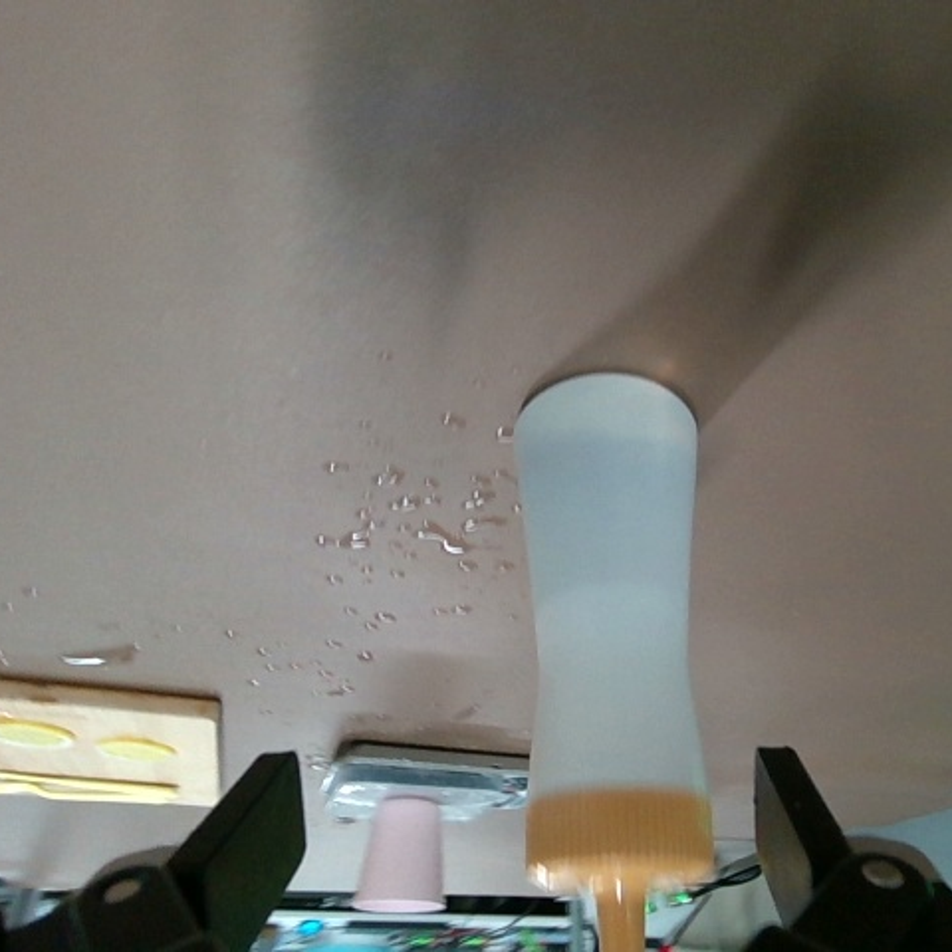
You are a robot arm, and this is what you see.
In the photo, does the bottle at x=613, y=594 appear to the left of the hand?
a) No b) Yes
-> a
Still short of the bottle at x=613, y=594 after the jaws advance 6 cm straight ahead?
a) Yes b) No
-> a
